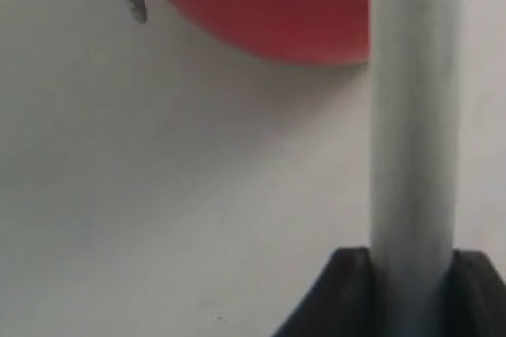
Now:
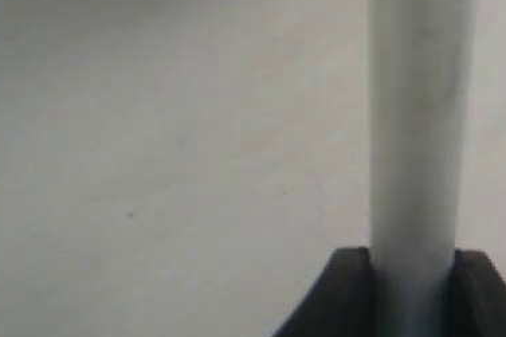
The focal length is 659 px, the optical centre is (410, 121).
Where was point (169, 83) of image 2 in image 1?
[245, 228]
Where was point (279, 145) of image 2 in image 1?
[319, 264]
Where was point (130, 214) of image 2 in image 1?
[221, 321]
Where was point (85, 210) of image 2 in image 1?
[191, 320]
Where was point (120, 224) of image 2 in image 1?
[214, 329]
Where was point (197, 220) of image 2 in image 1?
[266, 323]
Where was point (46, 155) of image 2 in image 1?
[167, 283]
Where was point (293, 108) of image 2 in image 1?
[326, 237]
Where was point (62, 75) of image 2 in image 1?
[178, 229]
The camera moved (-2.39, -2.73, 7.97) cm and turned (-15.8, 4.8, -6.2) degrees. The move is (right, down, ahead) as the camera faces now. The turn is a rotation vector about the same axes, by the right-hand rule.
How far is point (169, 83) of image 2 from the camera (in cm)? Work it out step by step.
Same point in image 1: (245, 228)
Lens distortion: small
With the camera's turn undone = (245, 228) rotated by (15.8, -4.8, 6.2) degrees = (184, 24)
Disparity in y = 24 − 83 = -59 px
Pixels from centre = 24 − 121 = -97 px
Depth = (focal length × move down − pixels from centre × move ahead) ÷ disparity = (659 × (-2.73) − (-97) × 7.97) ÷ (-59) = (-1799.07 − (-773.09)) ÷ (-59) = -1025.98 ÷ (-59) = 17.4 cm
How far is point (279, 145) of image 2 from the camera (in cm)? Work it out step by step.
Same point in image 1: (319, 264)
Lens distortion: small
With the camera's turn undone = (319, 264) rotated by (15.8, -4.8, 6.2) degrees = (259, 67)
Disparity in y = 67 − 145 = -78 px
Pixels from centre = 67 − 121 = -54 px
Depth = (focal length × move down − pixels from centre × move ahead) ÷ disparity = (659 × (-2.73) − (-54) × 7.97) ÷ (-78) = (-1799.07 − (-430.38)) ÷ (-78) = -1368.69 ÷ (-78) = 17.5 cm
